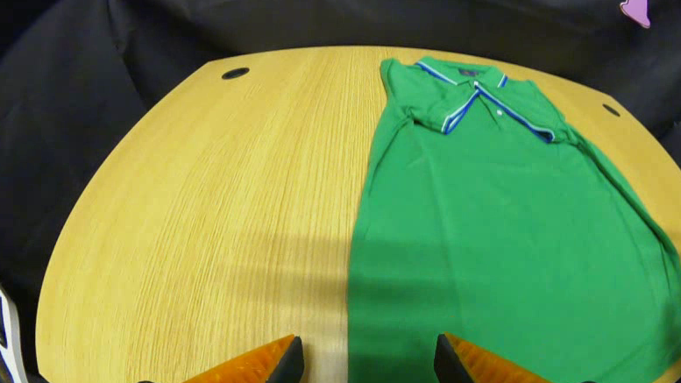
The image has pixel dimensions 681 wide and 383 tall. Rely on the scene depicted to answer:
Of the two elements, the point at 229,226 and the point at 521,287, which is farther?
the point at 229,226

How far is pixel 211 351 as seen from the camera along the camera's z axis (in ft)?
0.46

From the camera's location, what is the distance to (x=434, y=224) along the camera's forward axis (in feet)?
0.63

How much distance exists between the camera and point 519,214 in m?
0.19

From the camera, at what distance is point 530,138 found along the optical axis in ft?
0.86

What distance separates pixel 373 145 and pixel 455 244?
129 mm

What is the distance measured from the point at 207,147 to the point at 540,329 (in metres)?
0.36

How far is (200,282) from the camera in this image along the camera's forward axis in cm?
17.6

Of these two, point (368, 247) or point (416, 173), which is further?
point (416, 173)

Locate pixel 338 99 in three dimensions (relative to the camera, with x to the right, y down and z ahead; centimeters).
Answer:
(-0.5, -12.9, 33.0)

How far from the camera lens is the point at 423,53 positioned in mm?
463

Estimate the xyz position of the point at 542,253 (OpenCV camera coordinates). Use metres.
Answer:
(0.150, 0.048, 0.165)

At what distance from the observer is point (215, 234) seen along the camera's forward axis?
0.670 feet

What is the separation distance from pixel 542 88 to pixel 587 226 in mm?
366

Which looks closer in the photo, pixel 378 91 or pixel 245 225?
pixel 245 225

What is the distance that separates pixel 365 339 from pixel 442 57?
1.733 feet

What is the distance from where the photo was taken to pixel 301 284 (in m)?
0.17
